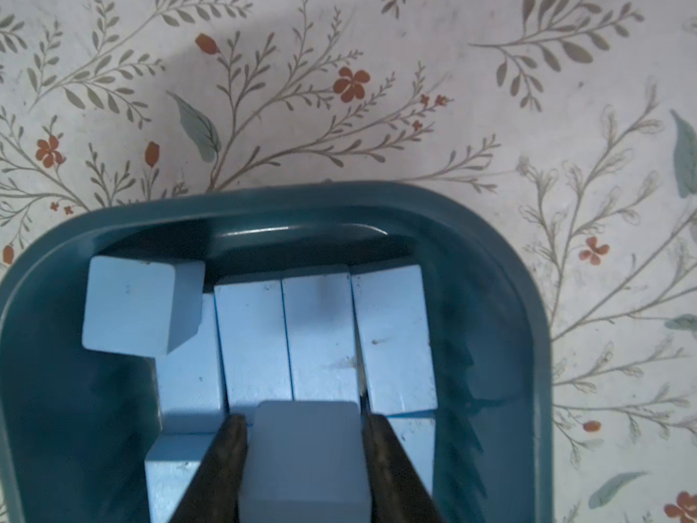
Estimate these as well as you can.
From the blue cube at (144,298), is the teal plastic tub at (70,401) down or up in the frame? down
What 3D move in camera directions (left/right, up/down, forward/back) takes the teal plastic tub at (70,401) to the position of the blue block at (389,289)? Report lengths in centimeters. Use signs: + is right and up and forward. 12.0, 3.5, 1.6
Taking the blue cube at (144,298) as the fixed target, in which direction, right or left, must the blue block at (389,289) travel within the frame? left
Is the width of the blue block at (389,289) under 5.6 cm? (yes/no) yes
